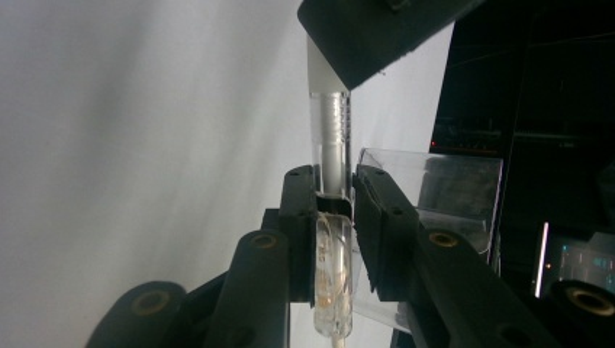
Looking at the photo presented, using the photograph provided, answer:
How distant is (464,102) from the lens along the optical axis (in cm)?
133.5

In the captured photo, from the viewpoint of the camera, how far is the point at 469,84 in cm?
131.1

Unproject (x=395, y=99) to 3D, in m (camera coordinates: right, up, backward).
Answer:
(0.089, 0.074, -0.316)

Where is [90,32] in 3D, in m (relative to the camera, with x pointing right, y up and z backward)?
(-0.061, 0.040, -0.088)

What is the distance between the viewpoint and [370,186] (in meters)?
0.09

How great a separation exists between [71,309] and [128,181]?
0.04 metres

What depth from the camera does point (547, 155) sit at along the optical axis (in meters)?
1.43

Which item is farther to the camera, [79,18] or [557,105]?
[557,105]

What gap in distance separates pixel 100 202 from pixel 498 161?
220 mm

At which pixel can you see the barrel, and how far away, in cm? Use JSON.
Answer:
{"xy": [332, 276], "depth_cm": 8.5}

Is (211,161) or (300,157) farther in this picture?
(300,157)

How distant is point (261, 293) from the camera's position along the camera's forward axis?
0.05m

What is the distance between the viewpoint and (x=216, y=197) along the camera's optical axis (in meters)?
0.14

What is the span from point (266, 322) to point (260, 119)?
0.12 meters

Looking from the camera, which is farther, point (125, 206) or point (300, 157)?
point (300, 157)

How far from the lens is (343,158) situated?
0.262ft

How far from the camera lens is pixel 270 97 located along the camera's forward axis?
6.17 inches

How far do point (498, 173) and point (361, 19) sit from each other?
0.18m
